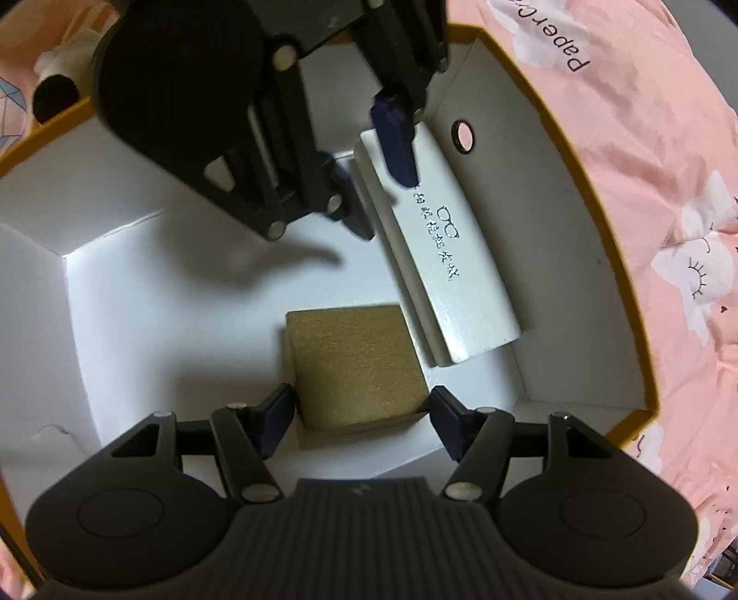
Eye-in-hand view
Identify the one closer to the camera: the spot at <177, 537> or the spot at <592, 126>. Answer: The spot at <177, 537>.
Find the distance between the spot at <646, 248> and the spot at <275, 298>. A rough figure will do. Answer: 28 cm.
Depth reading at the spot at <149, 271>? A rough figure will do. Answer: 18 cm.
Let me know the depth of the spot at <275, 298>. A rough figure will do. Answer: 19 cm.
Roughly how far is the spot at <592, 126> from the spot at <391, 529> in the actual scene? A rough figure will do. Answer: 33 cm.
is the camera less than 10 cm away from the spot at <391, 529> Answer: Yep.
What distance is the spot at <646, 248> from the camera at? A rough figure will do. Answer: 20 cm.
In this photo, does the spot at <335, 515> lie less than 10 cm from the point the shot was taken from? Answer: Yep.
